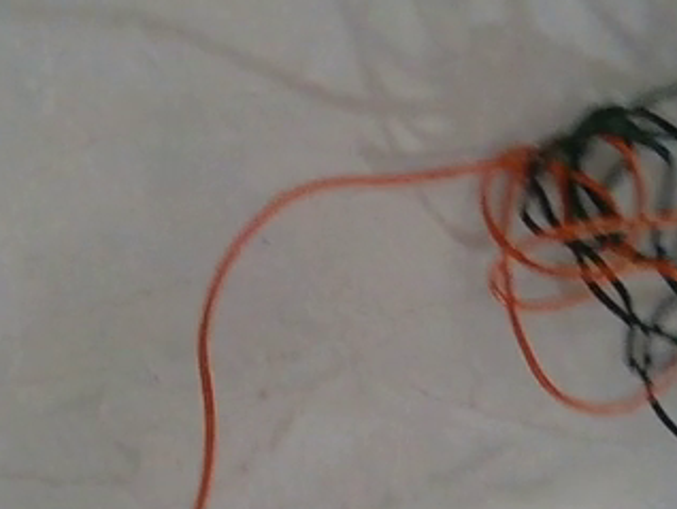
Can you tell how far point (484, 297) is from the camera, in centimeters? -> From the viewpoint of this photo, point (484, 297) is 19.9 cm away.
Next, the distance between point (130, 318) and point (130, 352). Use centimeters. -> Point (130, 318) and point (130, 352) sit about 0.8 cm from each other.
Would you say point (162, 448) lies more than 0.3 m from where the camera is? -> no
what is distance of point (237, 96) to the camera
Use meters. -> Relative to the camera, point (237, 96) sits at a depth of 0.183 m.
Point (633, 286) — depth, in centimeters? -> Point (633, 286) appears at a camera distance of 20.5 cm.
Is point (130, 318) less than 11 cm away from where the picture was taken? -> no
